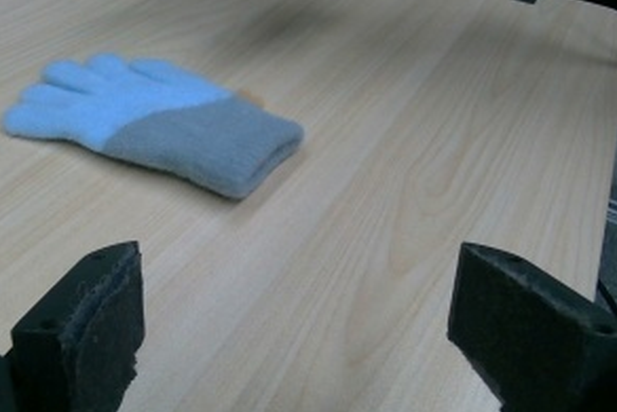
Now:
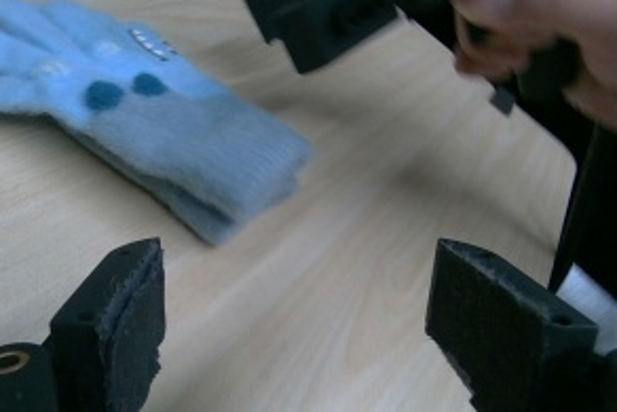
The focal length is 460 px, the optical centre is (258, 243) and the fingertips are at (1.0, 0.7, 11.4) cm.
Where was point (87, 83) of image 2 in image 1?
[113, 108]
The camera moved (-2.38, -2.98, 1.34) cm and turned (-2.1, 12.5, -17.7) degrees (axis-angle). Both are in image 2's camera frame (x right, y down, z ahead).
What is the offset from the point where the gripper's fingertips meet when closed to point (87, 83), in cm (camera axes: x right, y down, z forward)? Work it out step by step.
In image 1: (113, 108)
Lens distortion: small
Corrected for the turn = (113, 108) rotated by (2.1, -12.5, 17.7) degrees = (50, 18)
Shift in y = 18 − 83 = -65 px
Pixels from centre = 18 − 243 = -225 px
Depth = (focal length × move down − pixels from centre × move ahead) / shift = (460 × (-2.98) − (-225) × 1.34) / (-65) = (-1370.8 − (-301.5)) / (-65) = -1069.3 / (-65) = 16.5 cm
Right of the camera = (x − centre x) × depth / focal length = (87 − 258) × 16.5 / 460 = -6.1 cm
Down from the camera = (y − centre y) × depth / focal length = (83 − 243) × 16.5 / 460 = -5.7 cm
Offset = (right, down, depth) − fingertips = (-6.1, -5.7, 16.5) − (1.0, 0.7, 11.4) = (-7.1, -6.4, 5.1) cm
Between the fingers? no
